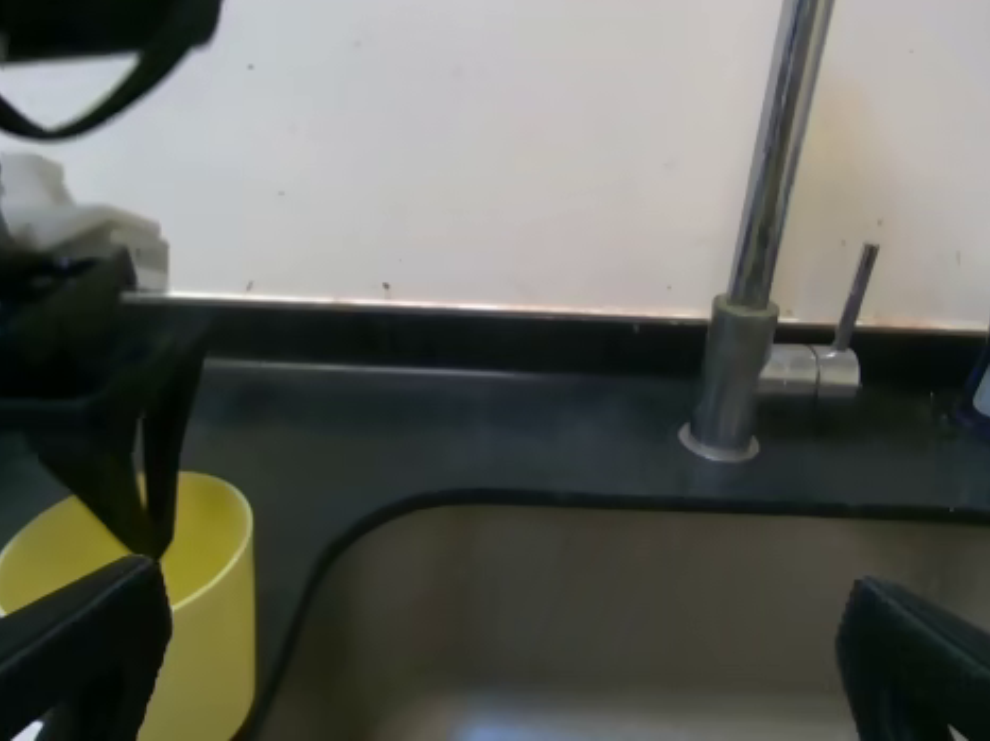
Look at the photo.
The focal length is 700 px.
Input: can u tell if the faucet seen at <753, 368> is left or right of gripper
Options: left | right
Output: right
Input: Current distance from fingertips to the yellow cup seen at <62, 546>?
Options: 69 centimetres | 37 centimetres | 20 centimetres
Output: 20 centimetres
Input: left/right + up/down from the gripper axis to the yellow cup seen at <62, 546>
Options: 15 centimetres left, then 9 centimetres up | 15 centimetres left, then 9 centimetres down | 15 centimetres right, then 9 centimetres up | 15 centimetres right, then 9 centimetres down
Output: 15 centimetres left, then 9 centimetres down
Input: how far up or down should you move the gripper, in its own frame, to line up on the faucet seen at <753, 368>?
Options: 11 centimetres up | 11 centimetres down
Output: 11 centimetres down
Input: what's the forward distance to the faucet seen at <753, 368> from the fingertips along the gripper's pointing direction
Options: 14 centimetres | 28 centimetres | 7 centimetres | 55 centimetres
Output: 28 centimetres
